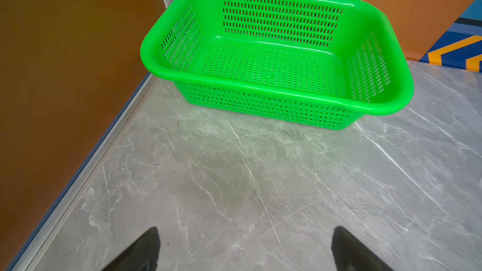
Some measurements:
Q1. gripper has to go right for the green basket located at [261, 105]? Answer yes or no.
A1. Yes.

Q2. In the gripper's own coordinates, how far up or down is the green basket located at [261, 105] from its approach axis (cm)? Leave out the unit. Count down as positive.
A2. -0.6

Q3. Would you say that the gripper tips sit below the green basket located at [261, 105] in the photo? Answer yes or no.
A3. Yes.

